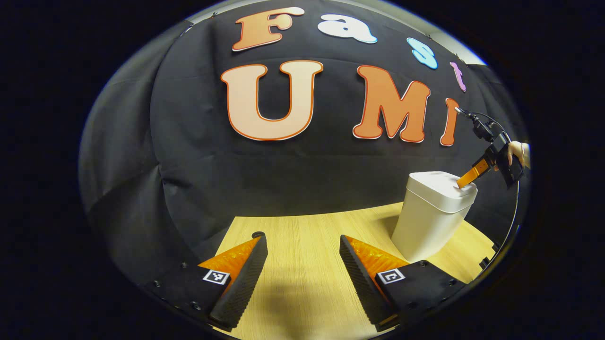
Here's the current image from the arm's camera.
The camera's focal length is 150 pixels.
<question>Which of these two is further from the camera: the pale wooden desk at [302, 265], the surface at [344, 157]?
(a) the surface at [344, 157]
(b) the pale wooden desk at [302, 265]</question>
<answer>a</answer>
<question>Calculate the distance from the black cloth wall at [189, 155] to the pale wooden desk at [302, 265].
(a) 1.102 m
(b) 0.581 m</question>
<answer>b</answer>
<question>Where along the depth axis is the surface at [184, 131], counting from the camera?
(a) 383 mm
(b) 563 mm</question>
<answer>a</answer>
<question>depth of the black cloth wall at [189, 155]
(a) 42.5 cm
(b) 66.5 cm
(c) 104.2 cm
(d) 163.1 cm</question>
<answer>a</answer>
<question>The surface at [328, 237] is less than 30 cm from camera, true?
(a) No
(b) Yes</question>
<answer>a</answer>
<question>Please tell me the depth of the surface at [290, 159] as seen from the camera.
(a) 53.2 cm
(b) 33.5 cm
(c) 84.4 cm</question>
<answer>a</answer>
